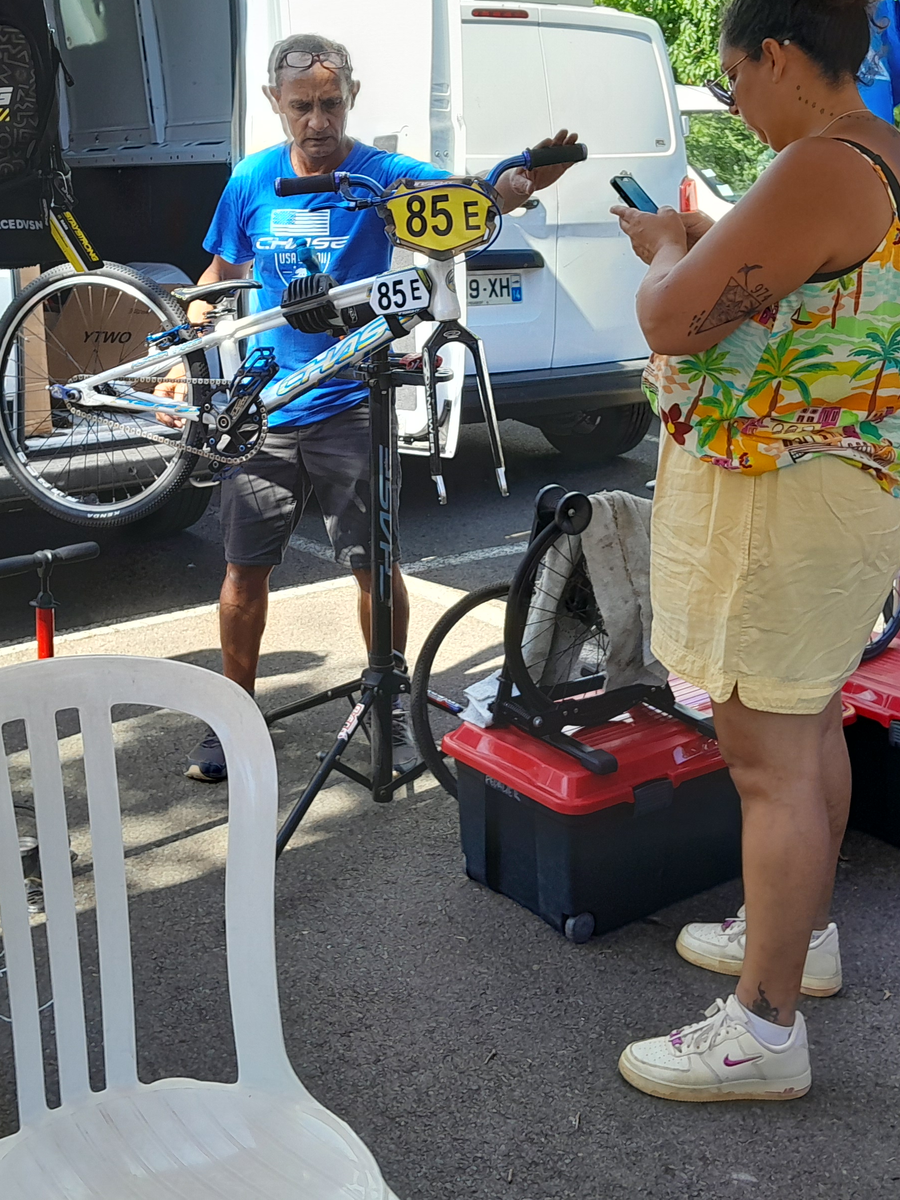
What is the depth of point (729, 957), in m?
2.616
